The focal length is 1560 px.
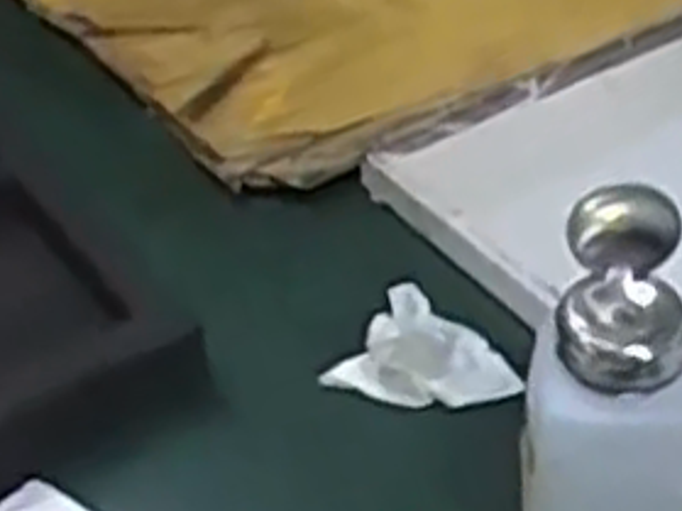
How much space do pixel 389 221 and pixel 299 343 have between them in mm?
71

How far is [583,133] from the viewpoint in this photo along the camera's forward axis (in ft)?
2.19

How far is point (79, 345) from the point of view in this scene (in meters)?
0.58

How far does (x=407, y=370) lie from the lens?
23.09 inches

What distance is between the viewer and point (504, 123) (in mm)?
691

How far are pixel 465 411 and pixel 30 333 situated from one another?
167 millimetres

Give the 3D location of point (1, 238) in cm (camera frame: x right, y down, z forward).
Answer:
(-13.4, -0.7, 62.4)

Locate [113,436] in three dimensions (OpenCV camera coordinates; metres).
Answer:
(-0.081, 0.065, 0.561)

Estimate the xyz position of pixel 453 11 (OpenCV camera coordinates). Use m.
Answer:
(0.055, -0.119, 0.770)

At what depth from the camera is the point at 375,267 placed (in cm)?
68.0

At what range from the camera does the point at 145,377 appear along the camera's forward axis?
56.5 cm

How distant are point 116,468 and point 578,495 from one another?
0.549ft

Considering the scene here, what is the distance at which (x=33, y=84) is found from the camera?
2.351ft

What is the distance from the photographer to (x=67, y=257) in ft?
2.04

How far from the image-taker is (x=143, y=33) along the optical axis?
2.471ft
